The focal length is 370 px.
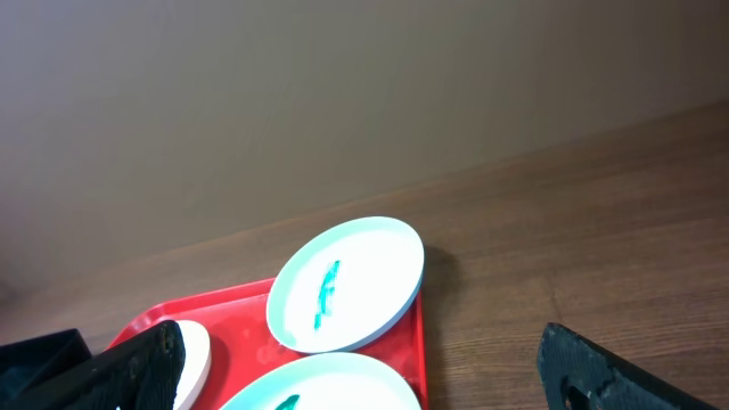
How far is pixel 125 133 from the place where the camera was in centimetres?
63.1

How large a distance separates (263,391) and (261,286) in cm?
16.3

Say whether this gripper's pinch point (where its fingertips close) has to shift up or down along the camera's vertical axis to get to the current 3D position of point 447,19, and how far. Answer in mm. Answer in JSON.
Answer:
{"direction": "up", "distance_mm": 284}

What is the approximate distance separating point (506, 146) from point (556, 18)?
182 mm

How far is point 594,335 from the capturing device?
27.3cm

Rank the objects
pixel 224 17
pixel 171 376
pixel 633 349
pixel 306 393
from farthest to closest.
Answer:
pixel 224 17, pixel 306 393, pixel 633 349, pixel 171 376

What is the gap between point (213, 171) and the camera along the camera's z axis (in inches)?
25.51

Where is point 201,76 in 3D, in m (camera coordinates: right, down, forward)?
(-0.248, -0.196, 0.570)

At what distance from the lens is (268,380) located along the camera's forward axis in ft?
1.048

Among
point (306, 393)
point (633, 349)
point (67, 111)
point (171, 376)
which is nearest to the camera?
point (171, 376)

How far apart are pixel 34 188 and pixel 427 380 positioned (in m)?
0.822

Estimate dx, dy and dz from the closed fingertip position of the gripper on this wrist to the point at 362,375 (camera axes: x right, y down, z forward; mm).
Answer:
(2, 106, 208)

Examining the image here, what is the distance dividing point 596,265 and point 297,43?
0.464 meters

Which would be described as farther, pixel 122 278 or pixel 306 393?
pixel 122 278

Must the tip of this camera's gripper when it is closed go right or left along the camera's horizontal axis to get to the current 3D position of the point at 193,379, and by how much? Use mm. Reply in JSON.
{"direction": "left", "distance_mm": 161}

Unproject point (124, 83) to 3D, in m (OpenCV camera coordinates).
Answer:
(-0.379, -0.192, 0.587)

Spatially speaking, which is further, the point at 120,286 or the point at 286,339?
the point at 120,286

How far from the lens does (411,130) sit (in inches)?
22.69

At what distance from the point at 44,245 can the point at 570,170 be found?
1.002 meters

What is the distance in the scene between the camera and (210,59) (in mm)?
556

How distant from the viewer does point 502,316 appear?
1.036 ft

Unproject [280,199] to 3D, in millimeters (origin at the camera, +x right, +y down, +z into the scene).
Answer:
(-144, -6, 661)

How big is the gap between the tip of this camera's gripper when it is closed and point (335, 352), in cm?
25.4

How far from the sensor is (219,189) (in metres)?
0.665

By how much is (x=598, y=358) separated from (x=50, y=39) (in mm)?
771

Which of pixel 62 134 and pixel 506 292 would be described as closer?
pixel 506 292

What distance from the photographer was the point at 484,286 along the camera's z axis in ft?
1.160
